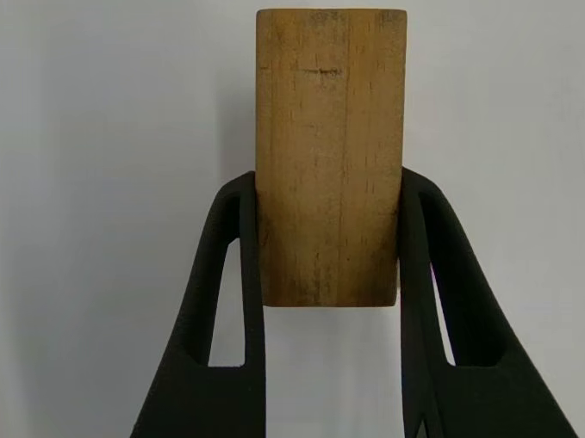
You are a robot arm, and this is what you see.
Q1. distance from camera to the rectangular building block at x=331, y=152? Use centimetres.
A1. 12.3

Q2. What's the depth to the spot at x=29, y=76? Use centimetres.
A2. 17.1

Q3. How far from the rectangular building block at x=331, y=152 is the spot at x=26, y=101? Use centimetres.
A3. 10.7

Q4. Say whether the spot at x=515, y=405 is located less than 4.8 centimeters from the camera that shot this.
A4. Nope

Q5. How far away from the viewer does the spot at x=495, y=87 sit? Use centimetres.
A5. 19.1

Q6. Give the 3D distance separating the spot at x=495, y=87 and the spot at x=427, y=291. Use centimetres.
A6. 11.6

Q7. Compute the depth of the spot at x=457, y=400 in camera coordinates. Use centimetres.
A7. 8.3

Q8. The spot at x=130, y=157 — depth? Use centimetres.
A8. 17.5

